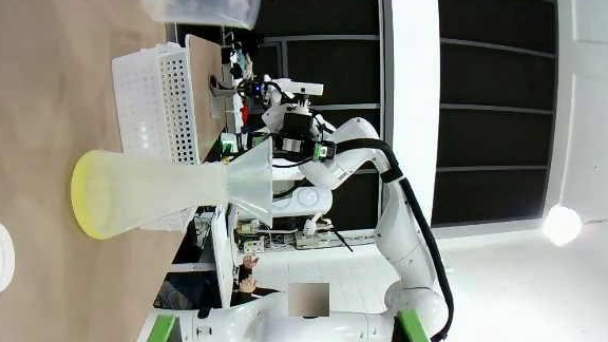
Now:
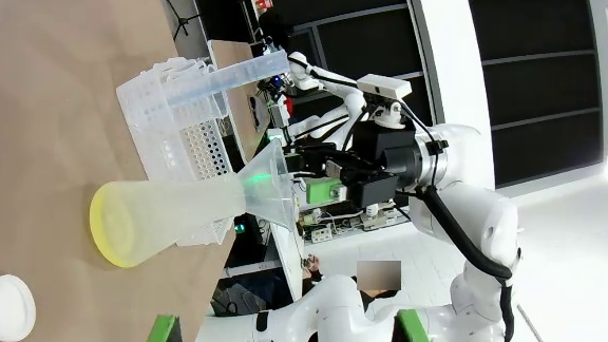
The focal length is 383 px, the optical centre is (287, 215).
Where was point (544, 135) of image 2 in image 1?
[487, 184]
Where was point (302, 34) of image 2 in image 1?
[271, 46]
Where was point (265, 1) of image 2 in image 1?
[243, 6]
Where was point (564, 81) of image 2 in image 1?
[517, 136]
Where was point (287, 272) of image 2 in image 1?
[220, 276]
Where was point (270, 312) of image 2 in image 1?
[211, 310]
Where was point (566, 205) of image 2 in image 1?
[499, 253]
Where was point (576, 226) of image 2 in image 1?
[506, 274]
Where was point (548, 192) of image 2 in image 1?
[483, 238]
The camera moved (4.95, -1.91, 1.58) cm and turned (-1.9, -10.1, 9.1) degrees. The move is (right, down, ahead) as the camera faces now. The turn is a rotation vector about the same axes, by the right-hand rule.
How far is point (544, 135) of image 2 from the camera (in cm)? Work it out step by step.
Match in image 1: (487, 184)
Lens distortion: too large to triangulate
Depth ≈ 424.0 cm
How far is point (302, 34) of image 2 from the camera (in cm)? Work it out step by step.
Match in image 1: (271, 46)
Lens distortion: too large to triangulate
Depth ≈ 395.6 cm
